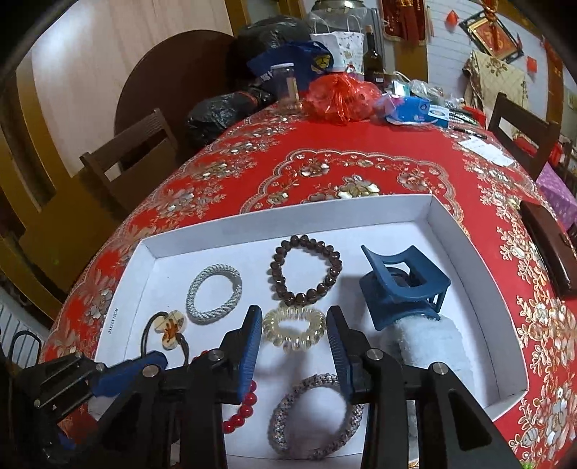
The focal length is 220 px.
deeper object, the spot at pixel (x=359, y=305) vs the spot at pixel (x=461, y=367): spot at pixel (x=359, y=305)
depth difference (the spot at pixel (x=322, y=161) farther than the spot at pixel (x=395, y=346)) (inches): 9.0
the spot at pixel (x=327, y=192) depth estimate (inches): 10.9
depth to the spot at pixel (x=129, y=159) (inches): 25.0
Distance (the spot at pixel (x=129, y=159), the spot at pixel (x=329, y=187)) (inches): 31.9
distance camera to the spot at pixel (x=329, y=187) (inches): 11.2
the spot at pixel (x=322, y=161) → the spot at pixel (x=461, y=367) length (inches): 13.3
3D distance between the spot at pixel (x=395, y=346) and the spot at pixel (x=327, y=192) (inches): 8.4
